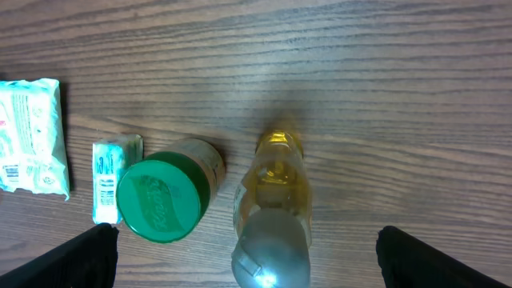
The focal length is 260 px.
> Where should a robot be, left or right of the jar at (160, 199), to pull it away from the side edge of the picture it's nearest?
right
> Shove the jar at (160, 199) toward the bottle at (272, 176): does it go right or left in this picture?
right
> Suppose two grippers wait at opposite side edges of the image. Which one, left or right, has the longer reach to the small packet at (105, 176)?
right
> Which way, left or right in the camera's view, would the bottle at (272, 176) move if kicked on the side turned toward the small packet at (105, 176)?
right
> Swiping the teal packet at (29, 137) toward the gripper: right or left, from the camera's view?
right
